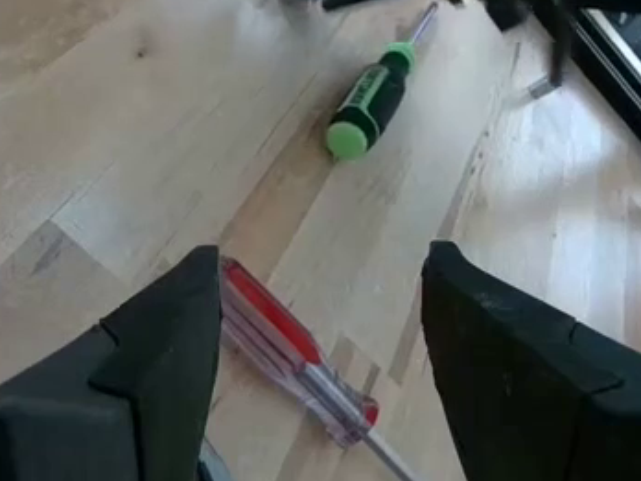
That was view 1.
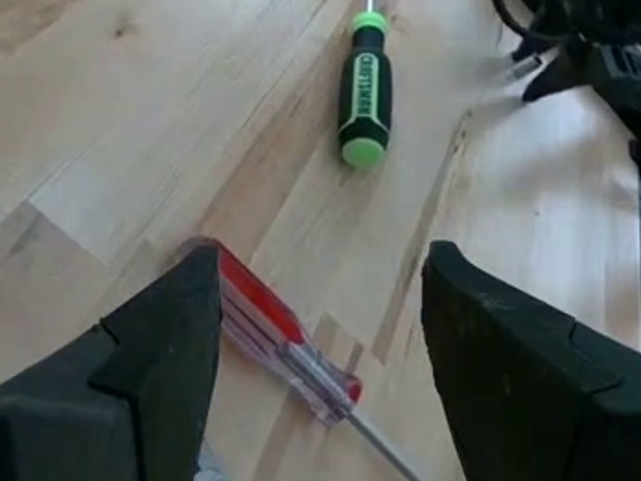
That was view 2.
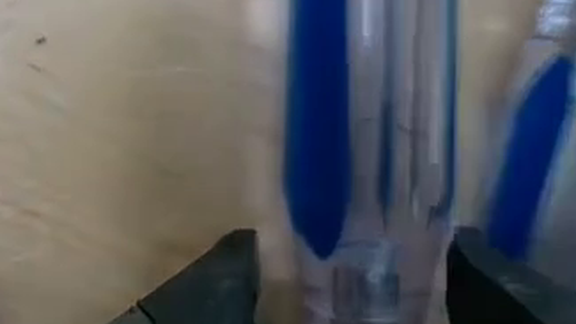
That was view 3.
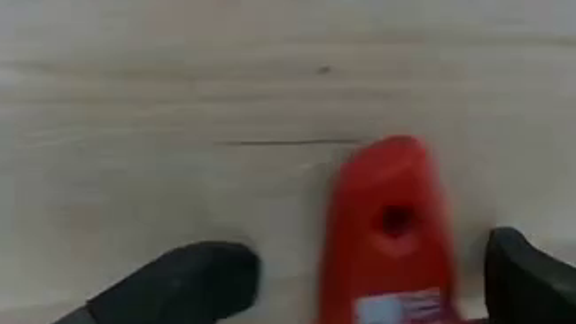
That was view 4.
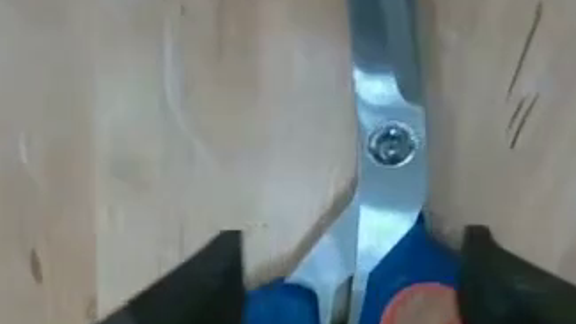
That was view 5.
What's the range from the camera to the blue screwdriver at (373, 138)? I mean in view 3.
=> About 0.091 m from the camera.
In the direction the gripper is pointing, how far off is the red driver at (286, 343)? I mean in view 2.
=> It's 0.103 m.
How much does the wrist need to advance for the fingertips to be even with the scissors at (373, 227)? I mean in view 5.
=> Estimated 0.041 m.
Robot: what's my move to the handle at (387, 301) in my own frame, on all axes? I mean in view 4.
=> To get to the handle at (387, 301): 0.005 m to the right, 0.001 m down and 0.012 m back.
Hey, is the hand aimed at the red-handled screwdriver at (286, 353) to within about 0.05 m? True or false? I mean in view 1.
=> false
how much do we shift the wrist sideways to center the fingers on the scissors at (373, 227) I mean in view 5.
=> It's 0.009 m to the right.
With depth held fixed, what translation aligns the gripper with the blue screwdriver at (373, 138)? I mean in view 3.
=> Move 0.001 m to the right and 0.027 m up to align with the blue screwdriver at (373, 138).
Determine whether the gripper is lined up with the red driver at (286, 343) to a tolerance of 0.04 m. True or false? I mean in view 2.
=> false
